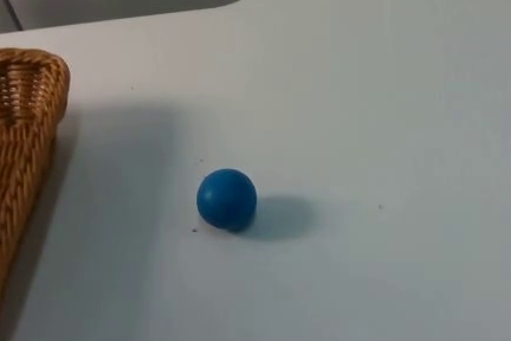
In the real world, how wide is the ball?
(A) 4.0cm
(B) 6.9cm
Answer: (A)
